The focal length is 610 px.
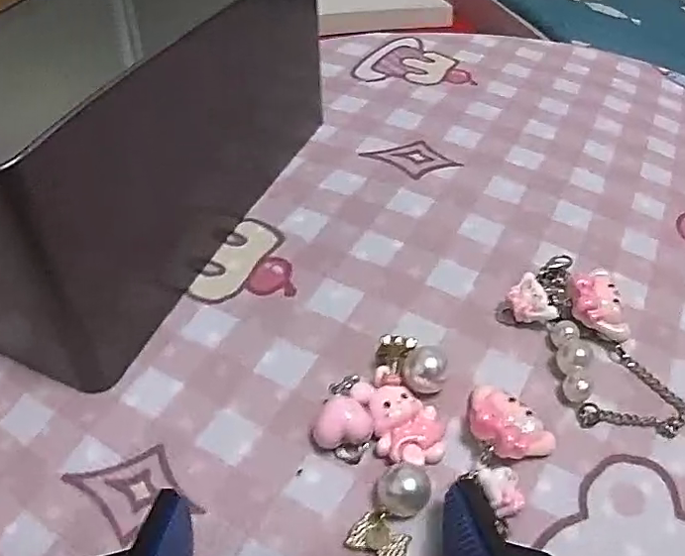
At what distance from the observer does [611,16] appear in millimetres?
1121

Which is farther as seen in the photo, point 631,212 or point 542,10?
point 542,10

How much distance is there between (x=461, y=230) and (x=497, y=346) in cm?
4.5

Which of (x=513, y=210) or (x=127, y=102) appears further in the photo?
(x=513, y=210)

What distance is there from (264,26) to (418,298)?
0.090 meters

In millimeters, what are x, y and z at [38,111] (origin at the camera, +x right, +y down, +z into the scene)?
(-113, -66, 206)

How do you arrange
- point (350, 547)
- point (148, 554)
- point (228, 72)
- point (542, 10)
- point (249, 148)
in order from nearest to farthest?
point (148, 554), point (350, 547), point (228, 72), point (249, 148), point (542, 10)

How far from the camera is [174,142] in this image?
0.144 meters

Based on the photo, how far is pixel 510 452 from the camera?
0.411ft

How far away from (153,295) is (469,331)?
0.270ft

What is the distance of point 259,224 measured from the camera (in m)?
0.188

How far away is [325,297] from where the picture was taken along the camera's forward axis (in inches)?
6.52

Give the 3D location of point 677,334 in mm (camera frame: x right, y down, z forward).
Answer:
(96, 13, 157)

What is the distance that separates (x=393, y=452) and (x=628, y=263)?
10.2 cm

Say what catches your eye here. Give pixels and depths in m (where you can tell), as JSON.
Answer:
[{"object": "tablecloth", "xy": [520, 173], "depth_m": 0.208}, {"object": "chain charm", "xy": [580, 342]}]

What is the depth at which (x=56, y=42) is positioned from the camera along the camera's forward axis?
0.663 feet

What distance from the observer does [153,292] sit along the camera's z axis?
0.152m

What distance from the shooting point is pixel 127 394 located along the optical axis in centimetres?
14.3
